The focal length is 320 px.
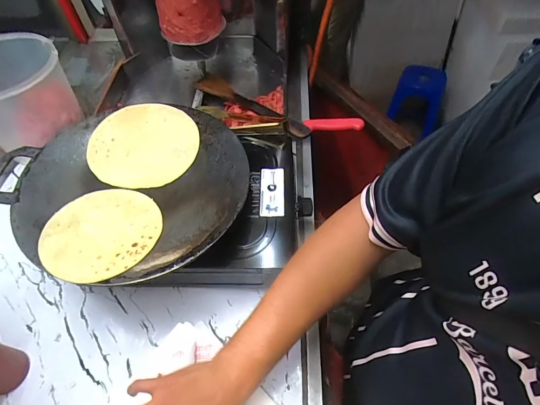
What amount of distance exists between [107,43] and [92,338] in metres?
0.917

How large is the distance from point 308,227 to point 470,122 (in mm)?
351

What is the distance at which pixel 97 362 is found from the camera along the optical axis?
478 millimetres

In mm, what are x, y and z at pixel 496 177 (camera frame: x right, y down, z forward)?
(163, -18, 235)

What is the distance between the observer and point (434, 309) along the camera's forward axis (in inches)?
11.61

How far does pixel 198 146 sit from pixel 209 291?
0.783ft

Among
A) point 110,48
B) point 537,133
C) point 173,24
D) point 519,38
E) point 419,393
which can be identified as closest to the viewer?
point 537,133

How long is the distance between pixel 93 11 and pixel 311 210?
35.85 inches

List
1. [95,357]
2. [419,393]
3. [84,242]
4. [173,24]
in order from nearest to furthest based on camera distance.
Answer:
[419,393] → [84,242] → [95,357] → [173,24]

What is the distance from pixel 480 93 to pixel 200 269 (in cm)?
196.3

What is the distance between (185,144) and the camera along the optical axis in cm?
55.0

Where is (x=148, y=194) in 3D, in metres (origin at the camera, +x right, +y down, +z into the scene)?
(-0.184, -0.012, 0.493)

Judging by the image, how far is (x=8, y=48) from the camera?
2.139 feet

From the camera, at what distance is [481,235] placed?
23.4cm

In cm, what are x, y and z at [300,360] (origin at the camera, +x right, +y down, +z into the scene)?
(4.4, 22.7, 46.6)

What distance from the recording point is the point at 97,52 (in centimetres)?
106.0

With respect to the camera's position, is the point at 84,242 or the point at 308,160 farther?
the point at 308,160

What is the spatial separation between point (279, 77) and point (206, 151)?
400 millimetres

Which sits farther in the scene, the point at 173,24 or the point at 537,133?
the point at 173,24

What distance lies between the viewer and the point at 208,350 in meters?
0.474

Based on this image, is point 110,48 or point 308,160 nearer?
point 308,160

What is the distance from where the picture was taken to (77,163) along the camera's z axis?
20.49 inches

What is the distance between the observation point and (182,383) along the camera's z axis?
37.2cm
